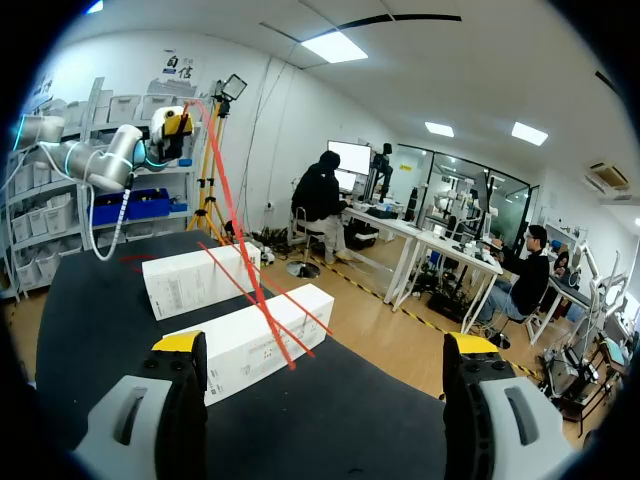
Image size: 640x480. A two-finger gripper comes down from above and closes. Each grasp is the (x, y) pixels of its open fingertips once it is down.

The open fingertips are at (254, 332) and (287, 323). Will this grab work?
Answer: Yes

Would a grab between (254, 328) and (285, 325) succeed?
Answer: Yes

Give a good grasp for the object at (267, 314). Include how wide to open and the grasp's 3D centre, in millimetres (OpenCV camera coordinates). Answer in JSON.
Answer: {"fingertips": [[260, 330], [282, 325]], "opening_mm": 33, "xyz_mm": [-71, 110, 256]}

